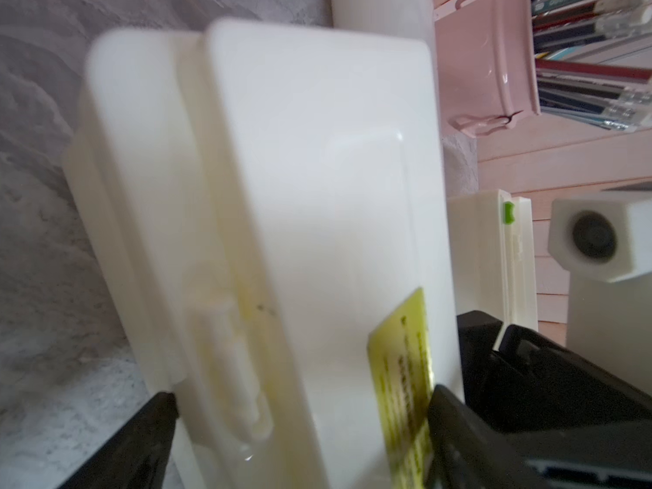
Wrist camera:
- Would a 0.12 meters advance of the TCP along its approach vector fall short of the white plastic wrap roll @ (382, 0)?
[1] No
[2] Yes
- [2] Yes
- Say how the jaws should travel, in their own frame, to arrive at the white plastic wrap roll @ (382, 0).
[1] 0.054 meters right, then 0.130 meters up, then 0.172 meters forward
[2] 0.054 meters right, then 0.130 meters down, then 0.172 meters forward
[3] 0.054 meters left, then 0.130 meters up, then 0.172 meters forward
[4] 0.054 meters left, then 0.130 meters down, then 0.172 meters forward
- [1] 0.054 meters right, then 0.130 meters up, then 0.172 meters forward
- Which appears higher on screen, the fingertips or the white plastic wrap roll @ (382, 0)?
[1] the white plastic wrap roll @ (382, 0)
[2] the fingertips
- [1] the white plastic wrap roll @ (382, 0)
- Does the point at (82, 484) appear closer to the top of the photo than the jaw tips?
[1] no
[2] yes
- [1] no
